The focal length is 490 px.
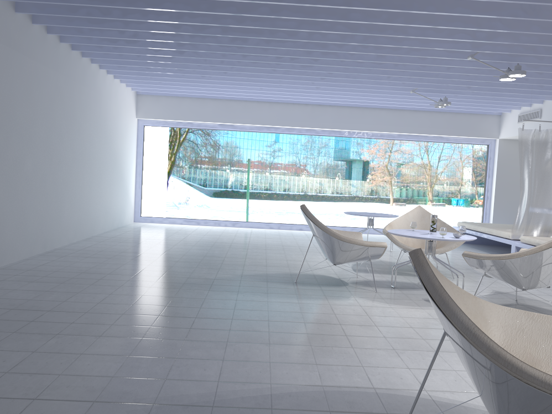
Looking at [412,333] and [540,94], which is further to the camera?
[540,94]

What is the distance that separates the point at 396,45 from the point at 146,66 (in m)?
3.51

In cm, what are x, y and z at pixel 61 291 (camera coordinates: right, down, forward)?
(-171, 67, 389)

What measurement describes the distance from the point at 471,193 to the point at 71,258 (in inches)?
358

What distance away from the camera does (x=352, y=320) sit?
11.6 ft

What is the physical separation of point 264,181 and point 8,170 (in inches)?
271

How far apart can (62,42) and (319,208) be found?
683 centimetres

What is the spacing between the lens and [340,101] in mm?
9030

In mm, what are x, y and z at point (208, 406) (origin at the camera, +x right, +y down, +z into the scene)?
(-286, 849, 2084)

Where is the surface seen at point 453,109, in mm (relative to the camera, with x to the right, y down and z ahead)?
(3281, -1812, 9094)

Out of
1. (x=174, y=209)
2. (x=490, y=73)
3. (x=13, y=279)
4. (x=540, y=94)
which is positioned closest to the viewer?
(x=13, y=279)

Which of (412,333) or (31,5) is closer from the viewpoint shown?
(412,333)

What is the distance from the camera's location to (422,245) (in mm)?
5797

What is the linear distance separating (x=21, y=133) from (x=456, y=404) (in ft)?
15.3

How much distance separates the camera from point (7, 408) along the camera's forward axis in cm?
197

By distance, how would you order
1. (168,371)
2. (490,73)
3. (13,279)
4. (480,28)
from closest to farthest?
1. (168,371)
2. (13,279)
3. (480,28)
4. (490,73)

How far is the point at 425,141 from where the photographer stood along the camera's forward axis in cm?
965

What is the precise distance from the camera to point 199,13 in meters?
4.78

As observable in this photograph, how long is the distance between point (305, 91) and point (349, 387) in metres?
6.60

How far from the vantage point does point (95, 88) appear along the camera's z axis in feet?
23.2

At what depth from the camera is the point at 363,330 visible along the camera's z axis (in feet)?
10.8

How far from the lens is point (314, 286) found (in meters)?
4.61

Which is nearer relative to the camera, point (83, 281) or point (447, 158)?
point (83, 281)
